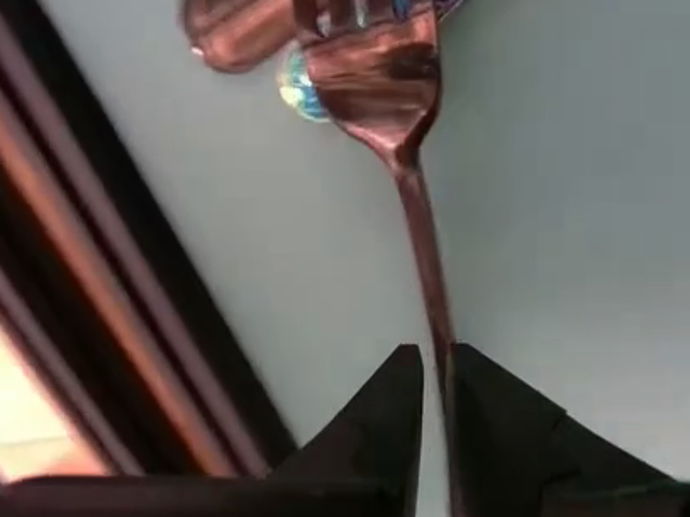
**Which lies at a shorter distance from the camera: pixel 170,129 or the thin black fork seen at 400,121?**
The thin black fork seen at 400,121.

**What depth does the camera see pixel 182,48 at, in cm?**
12.8 cm.

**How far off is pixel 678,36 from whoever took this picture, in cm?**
9.0 cm.

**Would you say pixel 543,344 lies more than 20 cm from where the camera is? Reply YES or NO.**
NO.

